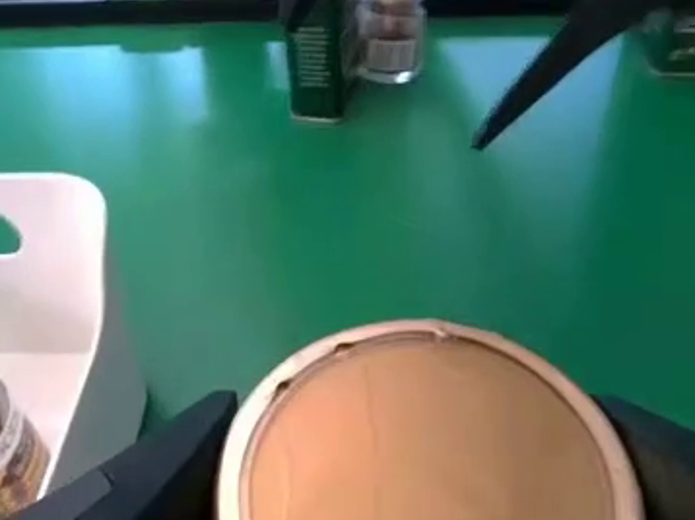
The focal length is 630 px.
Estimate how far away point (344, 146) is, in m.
0.346
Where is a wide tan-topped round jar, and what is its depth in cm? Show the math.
Pixel: (430, 482)
Edges: (216, 488), (639, 488)
Size in the image = 639 − 216 = 423 px
Actual size ≈ 5.6 cm
Depth = focal length × actual size ÷ size in the image = 630 × 5.6 ÷ 423 = 8.3 cm
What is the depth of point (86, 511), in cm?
6.5
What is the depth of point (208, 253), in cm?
28.9
